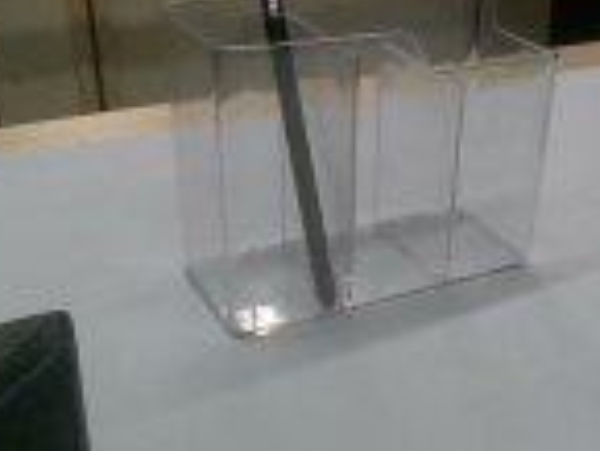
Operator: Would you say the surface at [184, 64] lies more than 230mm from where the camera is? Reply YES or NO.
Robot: YES
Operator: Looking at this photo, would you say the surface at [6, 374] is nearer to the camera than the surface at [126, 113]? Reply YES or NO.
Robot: YES
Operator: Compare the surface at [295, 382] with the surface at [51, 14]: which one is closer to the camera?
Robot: The surface at [295, 382]
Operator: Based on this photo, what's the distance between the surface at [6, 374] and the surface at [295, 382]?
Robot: 211mm
